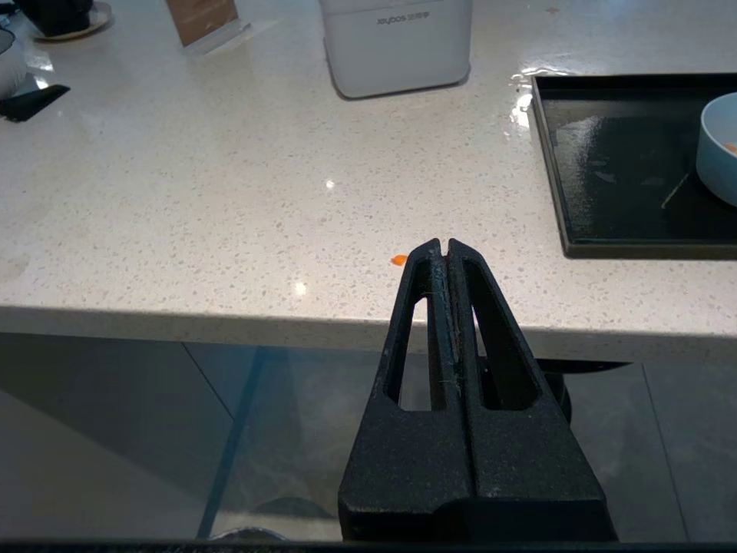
Operator: Please tell me the depth of the point at (729, 71) as seen from the camera.
[A] 1154 mm
[B] 773 mm
[C] 347 mm
[D] 518 mm
Robot: [D] 518 mm
Operator: Please tell me the depth of the point at (224, 479) as seen from the camera.
[A] 2936 mm
[B] 1787 mm
[C] 1087 mm
Robot: [C] 1087 mm
Operator: Please tell me the depth of the point at (370, 218) as seen from the camera.
[A] 793 mm
[B] 1568 mm
[C] 203 mm
[D] 401 mm
Robot: [D] 401 mm
Operator: Please tell me the depth of the point at (156, 64) as seen from the camera.
[A] 428 mm
[B] 889 mm
[C] 1281 mm
[D] 617 mm
Robot: [D] 617 mm
Operator: Please tell me the depth of the point at (661, 527) as seen from the camera.
[A] 939 mm
[B] 1776 mm
[C] 3357 mm
[D] 6347 mm
Robot: [A] 939 mm
Operator: Please tell me the depth of the point at (229, 512) as seen from the camera.
[A] 689 mm
[B] 451 mm
[C] 1054 mm
Robot: [C] 1054 mm
Operator: How distant is the point at (156, 64) from the point at (289, 474)?
[A] 1390 mm
[B] 836 mm
Robot: [B] 836 mm
Operator: How far away does the point at (289, 474) sit from the point where this was shot?
[A] 574 mm
[B] 1090 mm
Robot: [B] 1090 mm
